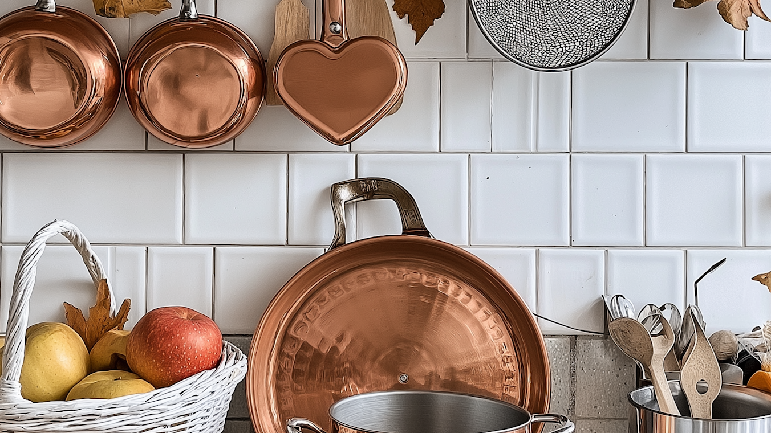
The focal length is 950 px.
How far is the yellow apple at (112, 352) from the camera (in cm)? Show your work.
Endpoints: (111, 329), (111, 370)
True size ≈ 4.6 cm
Size in pixels = 370 - 329 = 41 px
Depth = focal length * true size / size in pixels = 950 * 4.6 / 41 = 106.6 cm
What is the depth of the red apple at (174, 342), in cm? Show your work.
Endpoints: (126, 347), (222, 347)
True size ≈ 10.3 cm
Size in pixels = 222 - 126 = 96 px
Depth = focal length * true size / size in pixels = 950 * 10.3 / 96 = 101.9 cm
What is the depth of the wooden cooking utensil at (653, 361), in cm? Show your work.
Endpoints: (614, 319), (678, 414)
True size ≈ 13.2 cm
Size in pixels = sqrt((678 - 614)^2 + (414 - 319)^2) = 115 px
Depth = focal length * true size / size in pixels = 950 * 13.2 / 115 = 109.0 cm
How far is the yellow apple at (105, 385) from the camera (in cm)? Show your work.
Endpoints: (69, 391), (154, 387)
True size ≈ 8.8 cm
Size in pixels = sqrt((154 - 69)^2 + (391 - 387)^2) = 85 px
Depth = focal length * true size / size in pixels = 950 * 8.8 / 85 = 98.4 cm
